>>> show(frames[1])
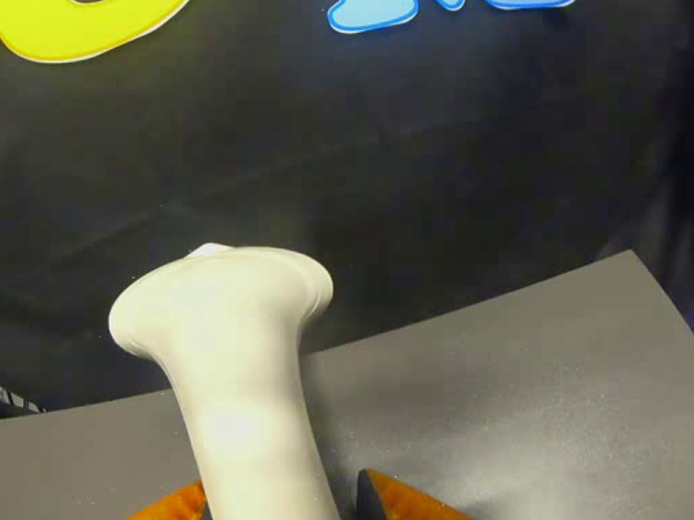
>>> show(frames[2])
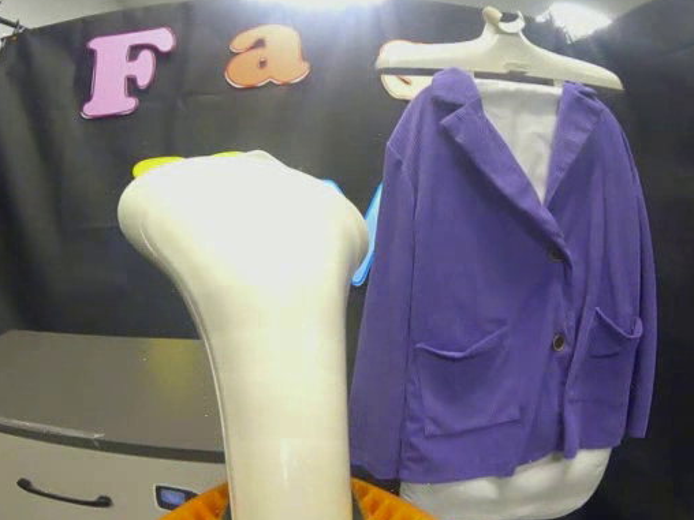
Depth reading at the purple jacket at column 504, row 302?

519 millimetres.

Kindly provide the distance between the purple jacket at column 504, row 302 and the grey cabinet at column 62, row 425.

502 millimetres.

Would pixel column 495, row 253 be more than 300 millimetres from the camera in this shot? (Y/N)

Y.

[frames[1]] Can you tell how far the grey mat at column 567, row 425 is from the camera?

155 millimetres.

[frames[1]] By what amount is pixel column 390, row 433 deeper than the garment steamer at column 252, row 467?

50 millimetres.

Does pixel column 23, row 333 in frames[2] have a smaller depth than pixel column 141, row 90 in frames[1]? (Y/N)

N.

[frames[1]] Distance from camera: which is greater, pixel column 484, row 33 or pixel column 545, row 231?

Pixel column 545, row 231.

